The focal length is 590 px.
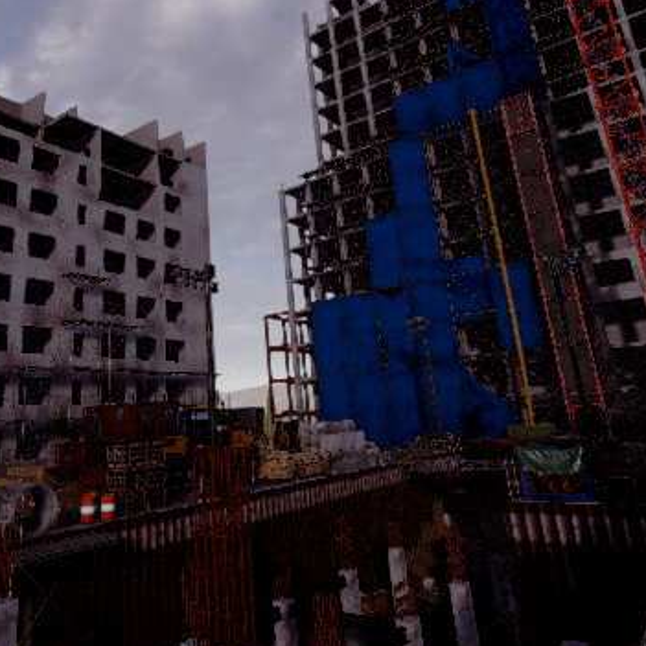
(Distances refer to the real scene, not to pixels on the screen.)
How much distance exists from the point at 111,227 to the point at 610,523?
52.7 meters

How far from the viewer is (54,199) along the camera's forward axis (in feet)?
166

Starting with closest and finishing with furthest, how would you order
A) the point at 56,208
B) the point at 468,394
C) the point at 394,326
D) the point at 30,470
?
1. the point at 30,470
2. the point at 56,208
3. the point at 468,394
4. the point at 394,326

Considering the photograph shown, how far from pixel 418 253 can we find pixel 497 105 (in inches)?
725

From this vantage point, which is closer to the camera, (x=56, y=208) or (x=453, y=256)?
(x=56, y=208)

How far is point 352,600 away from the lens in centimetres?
2826

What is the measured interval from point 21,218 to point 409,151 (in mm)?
40593

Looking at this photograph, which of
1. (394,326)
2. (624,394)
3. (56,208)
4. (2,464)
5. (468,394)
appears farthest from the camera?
(394,326)

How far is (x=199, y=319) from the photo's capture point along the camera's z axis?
63.7 m

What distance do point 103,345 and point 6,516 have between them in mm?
44046

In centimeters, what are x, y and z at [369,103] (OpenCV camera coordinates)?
(592, -2828, 7389)

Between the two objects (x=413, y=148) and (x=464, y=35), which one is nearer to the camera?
(x=413, y=148)

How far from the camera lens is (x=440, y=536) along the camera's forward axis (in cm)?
4734

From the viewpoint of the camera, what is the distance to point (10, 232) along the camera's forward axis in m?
47.7

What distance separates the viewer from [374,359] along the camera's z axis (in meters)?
64.8

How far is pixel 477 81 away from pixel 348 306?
28.8 meters

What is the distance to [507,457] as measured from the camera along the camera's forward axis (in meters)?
51.8

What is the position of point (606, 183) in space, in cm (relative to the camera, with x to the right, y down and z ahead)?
(2721, -1399, 6014)

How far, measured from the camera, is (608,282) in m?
59.8

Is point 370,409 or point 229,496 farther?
point 370,409

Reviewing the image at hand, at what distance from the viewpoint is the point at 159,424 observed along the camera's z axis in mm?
46270

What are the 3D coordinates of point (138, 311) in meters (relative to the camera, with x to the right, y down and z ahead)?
(-19.36, -1.21, 60.37)

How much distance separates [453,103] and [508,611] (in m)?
52.7
